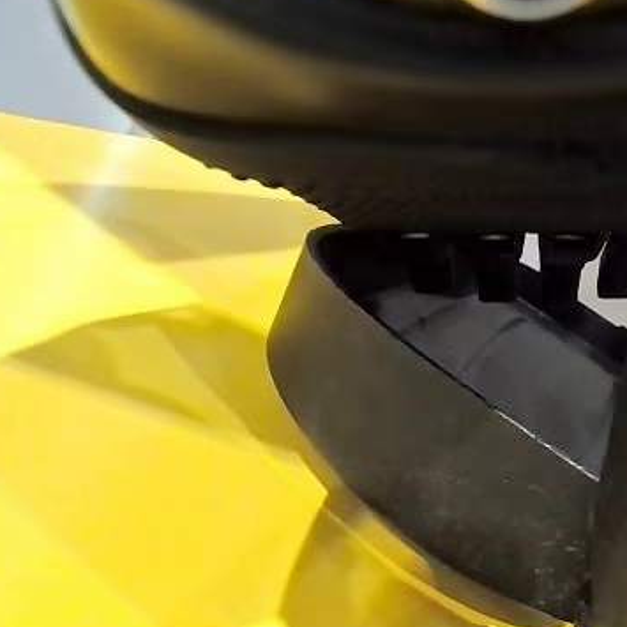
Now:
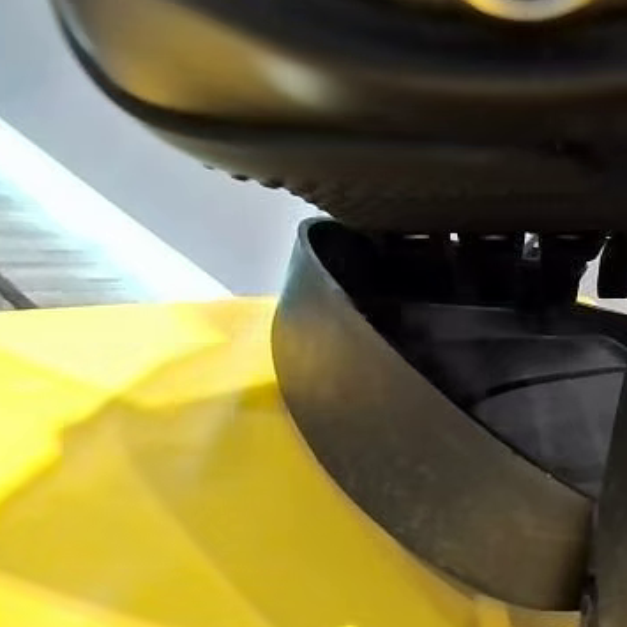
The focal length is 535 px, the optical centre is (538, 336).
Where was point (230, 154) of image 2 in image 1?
on the gripper
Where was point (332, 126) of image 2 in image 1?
on the gripper
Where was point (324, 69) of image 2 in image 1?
on the gripper
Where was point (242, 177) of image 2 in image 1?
on the gripper
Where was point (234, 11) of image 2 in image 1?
on the gripper
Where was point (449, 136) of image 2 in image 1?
on the gripper
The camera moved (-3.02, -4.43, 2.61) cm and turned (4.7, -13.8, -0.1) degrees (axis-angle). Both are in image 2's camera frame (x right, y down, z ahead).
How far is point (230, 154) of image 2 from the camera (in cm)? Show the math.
In image 1: it moves with the camera, so can't triangulate
Depth: about 5.8 cm
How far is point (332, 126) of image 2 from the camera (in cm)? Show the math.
In image 1: it moves with the camera, so can't triangulate
Depth: about 5.2 cm
